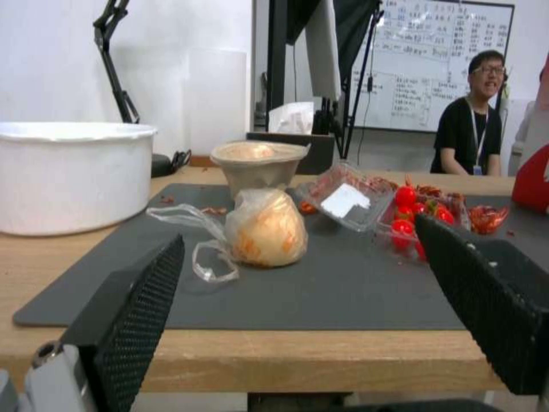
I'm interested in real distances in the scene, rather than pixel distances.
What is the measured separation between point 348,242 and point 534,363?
0.291 m

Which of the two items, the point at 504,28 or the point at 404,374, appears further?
the point at 504,28

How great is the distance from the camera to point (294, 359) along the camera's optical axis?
0.610ft

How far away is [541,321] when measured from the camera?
0.065 m

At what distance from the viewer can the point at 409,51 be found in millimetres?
2447

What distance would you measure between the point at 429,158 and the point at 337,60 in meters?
2.021

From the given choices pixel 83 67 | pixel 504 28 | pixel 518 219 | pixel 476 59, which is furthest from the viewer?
pixel 504 28

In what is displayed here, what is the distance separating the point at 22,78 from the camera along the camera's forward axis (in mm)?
737

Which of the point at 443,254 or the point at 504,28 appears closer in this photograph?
the point at 443,254

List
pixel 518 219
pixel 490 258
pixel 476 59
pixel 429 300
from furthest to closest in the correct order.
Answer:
pixel 476 59 > pixel 518 219 > pixel 429 300 > pixel 490 258

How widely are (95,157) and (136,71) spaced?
1.711ft

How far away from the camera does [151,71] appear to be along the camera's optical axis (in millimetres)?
759

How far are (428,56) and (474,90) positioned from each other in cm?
77.4

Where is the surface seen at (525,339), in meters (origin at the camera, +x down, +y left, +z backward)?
(0.024, -0.062, -0.068)

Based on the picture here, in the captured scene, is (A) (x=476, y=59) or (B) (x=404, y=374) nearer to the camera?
(B) (x=404, y=374)

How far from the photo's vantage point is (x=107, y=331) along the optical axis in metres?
0.068

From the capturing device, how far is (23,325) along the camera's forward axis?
202mm

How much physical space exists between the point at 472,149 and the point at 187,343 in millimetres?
2193

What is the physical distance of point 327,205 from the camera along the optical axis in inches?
14.79

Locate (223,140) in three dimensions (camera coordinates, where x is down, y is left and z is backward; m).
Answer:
(-0.142, 0.135, -0.762)

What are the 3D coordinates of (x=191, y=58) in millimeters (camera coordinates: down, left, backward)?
(-292, 210, -715)

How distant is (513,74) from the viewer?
8.352ft

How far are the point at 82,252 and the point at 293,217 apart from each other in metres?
0.232
